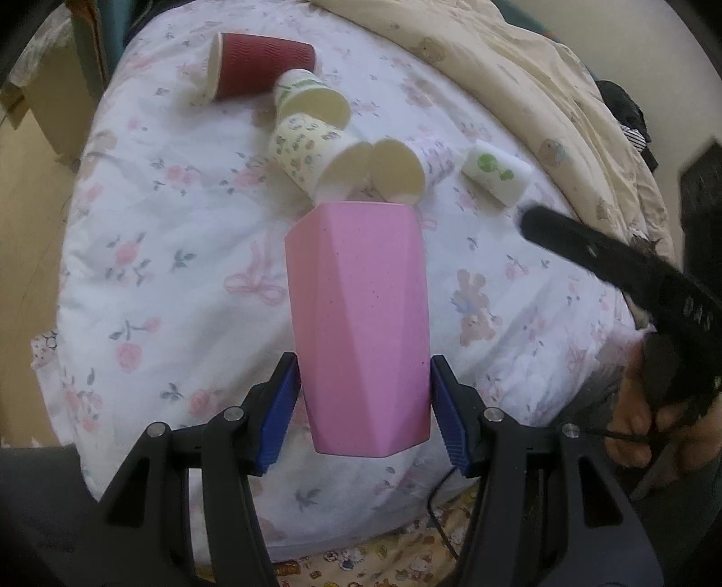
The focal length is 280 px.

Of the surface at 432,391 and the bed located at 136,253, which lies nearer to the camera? The surface at 432,391, by the look of it.
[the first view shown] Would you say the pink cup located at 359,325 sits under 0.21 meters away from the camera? Yes.
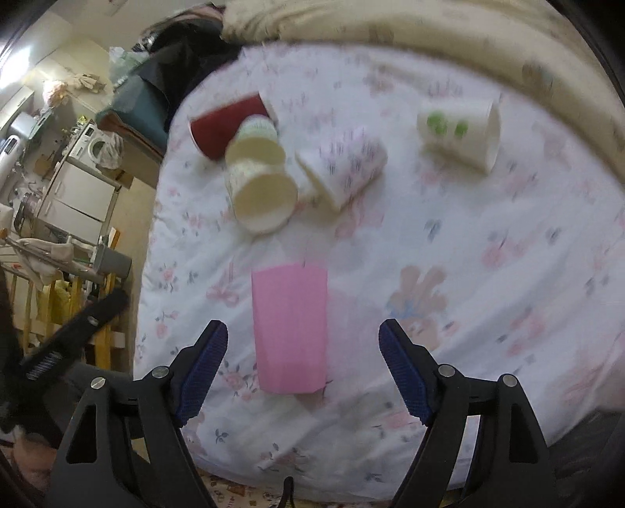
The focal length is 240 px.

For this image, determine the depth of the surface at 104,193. 1.905 meters or so.
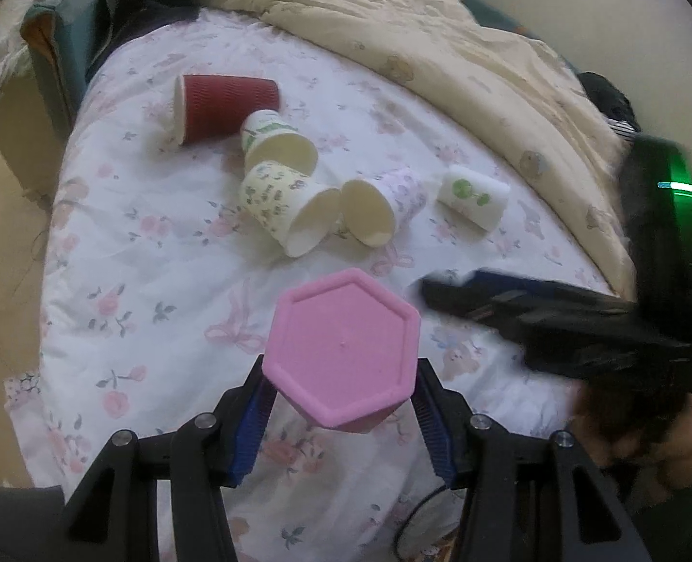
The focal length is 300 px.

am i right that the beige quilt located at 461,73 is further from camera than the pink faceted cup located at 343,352 Yes.
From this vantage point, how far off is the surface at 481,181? I'd say 0.320 meters.
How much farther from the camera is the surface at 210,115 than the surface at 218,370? Around 0.054 meters deeper.
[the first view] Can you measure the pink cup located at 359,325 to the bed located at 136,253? Looks like 0.198 meters.
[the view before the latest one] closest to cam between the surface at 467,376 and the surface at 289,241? That's the surface at 467,376.
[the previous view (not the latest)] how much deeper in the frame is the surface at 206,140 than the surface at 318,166 0.115 meters behind.
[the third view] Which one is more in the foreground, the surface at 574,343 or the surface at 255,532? The surface at 574,343 is nearer.
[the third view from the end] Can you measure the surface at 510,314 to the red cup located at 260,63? About 0.386 meters, straight-line.
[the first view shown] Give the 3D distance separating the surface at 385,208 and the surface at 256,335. ~0.137 meters
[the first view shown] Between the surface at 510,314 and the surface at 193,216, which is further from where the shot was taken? The more distant is the surface at 510,314.
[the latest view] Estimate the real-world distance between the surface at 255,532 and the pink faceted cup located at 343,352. 0.180 meters or so.
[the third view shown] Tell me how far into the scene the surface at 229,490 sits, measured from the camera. 0.163 meters.
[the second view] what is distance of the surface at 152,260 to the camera Close to 0.327 meters.
